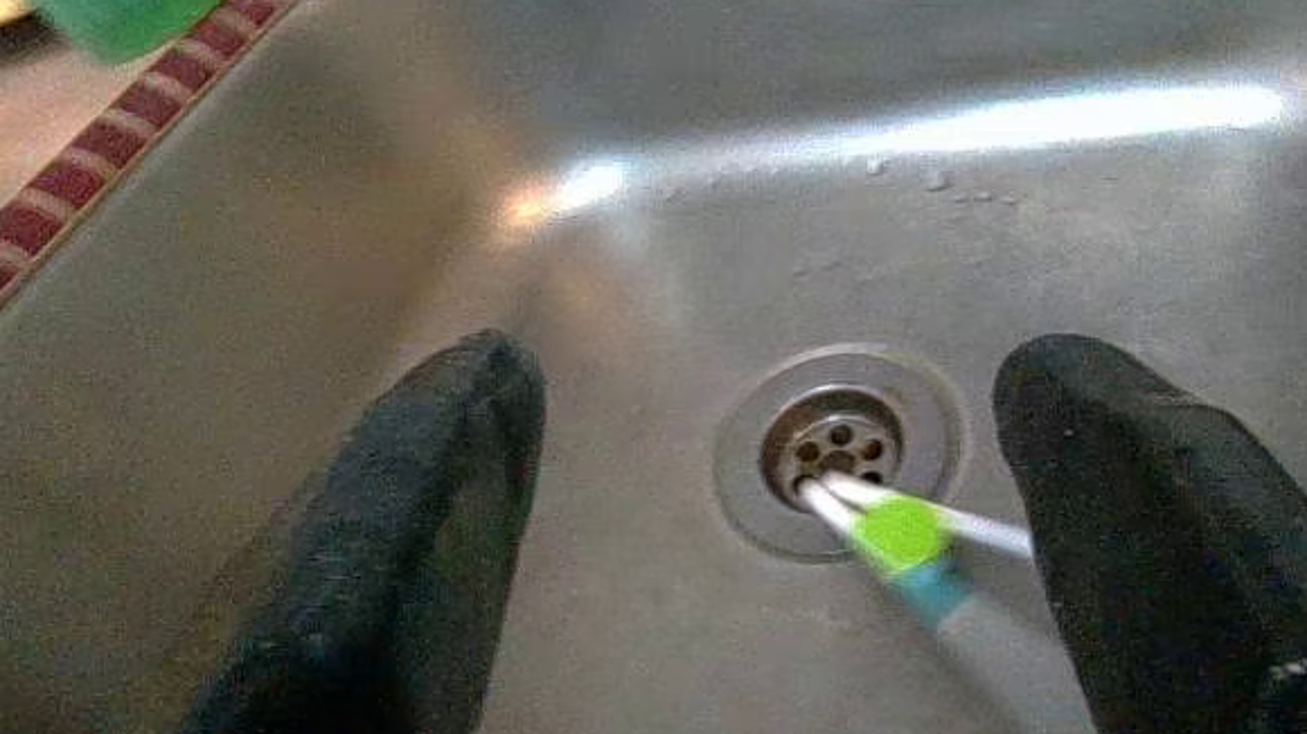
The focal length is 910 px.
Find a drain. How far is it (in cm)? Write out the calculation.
Position in the image: (859, 410)
Edge pixels: (727, 511), (943, 385)
Apparent size = sqrt((943 - 727)**2 + (511 - 385)**2) = 250 px
Actual size ~ 8.6 cm
Distance from the camera = focal length * actual size / apparent size = 910 * 8.6 / 250 = 31.3 cm
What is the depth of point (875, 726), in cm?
25.2
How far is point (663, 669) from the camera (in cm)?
28.4
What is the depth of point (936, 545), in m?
0.270
